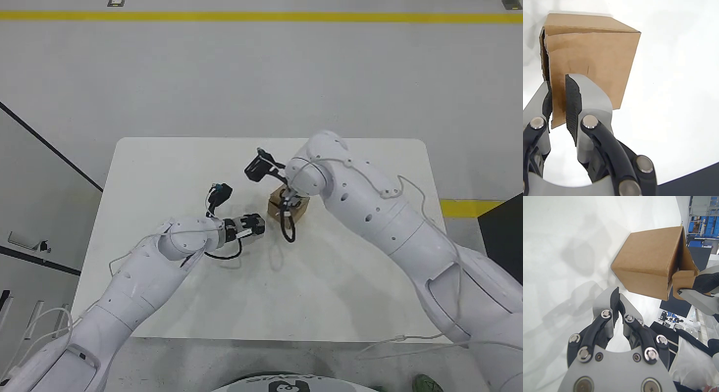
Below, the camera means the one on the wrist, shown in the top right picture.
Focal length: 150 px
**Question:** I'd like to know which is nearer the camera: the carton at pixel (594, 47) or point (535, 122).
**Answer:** Point (535, 122).

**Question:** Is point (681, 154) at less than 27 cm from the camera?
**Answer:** Nope.

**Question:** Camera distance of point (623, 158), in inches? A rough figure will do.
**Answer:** 3 in.

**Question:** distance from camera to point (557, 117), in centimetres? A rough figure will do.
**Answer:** 13 cm.

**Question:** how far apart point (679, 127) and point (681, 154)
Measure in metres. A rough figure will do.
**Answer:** 0.10 m.

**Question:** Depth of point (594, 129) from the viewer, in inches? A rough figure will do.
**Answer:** 3 in.

